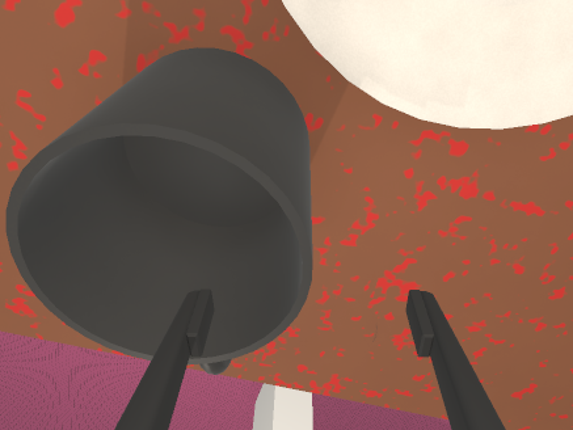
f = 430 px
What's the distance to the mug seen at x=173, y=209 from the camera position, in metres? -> 0.217 metres
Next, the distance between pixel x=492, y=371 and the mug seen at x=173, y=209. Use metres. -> 0.234 metres
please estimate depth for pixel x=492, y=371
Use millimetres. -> 280 millimetres
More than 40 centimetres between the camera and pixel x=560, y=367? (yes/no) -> no
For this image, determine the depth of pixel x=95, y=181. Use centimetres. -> 17.2 centimetres
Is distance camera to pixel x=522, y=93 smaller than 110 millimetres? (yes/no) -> no
